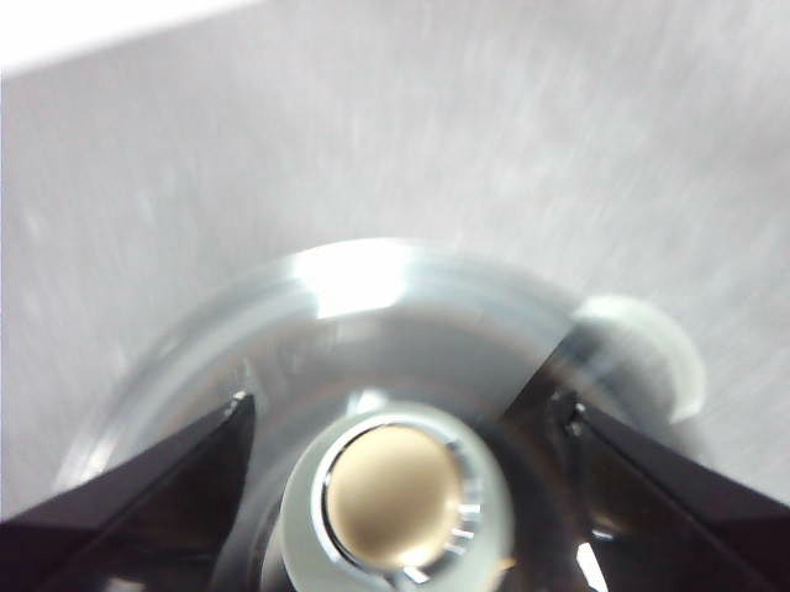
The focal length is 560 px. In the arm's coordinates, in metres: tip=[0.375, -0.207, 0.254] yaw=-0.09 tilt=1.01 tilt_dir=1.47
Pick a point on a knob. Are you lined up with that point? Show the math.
Knob: pixel (395, 495)
Spot straight below the gripper: (402, 473)
Error right in the image ~ -0.002 m
Error up in the image ~ -0.006 m
Image right, in the arm's axes = (cos(yaw), sin(yaw)) = (cos(-0.09), sin(-0.09)) = (0.996, -0.090)
Image up, in the arm's axes = (-sin(yaw), cos(yaw)) = (0.090, 0.996)
Move = error right * image right + error up * image up = -0.002 * (0.996, -0.090) + (-0.006) * (0.090, 0.996) = (-0.003, -0.006) m
Goal = tip + move = (0.375, -0.207) + (-0.003, -0.006) = (0.372, -0.213) m
Distance to move = sqrt((-0.003)**2 + (-0.006)**2) = 0.007 m
Lined up (within 0.02 m)? 0.007 < 0.02, so yes
